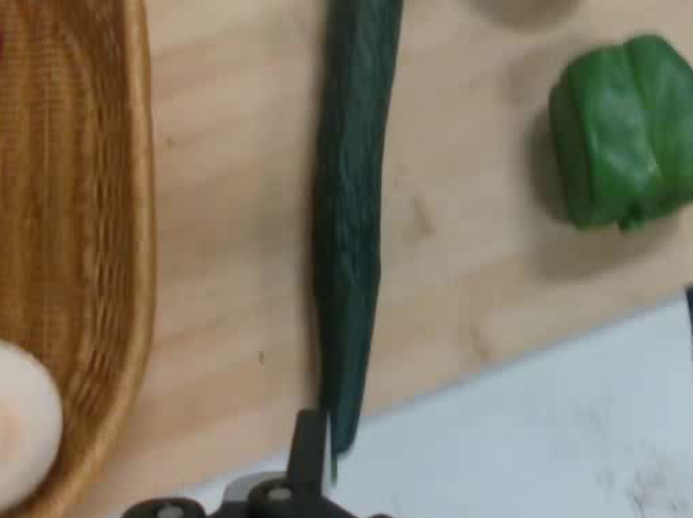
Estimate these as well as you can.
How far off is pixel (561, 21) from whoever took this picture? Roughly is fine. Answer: 0.44 m
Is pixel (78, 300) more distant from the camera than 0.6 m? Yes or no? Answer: No
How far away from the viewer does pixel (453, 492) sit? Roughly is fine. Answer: 0.39 m
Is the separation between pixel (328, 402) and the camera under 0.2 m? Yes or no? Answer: No
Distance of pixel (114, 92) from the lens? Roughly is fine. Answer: 0.43 m
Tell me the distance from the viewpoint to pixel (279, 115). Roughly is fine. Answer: 0.44 m
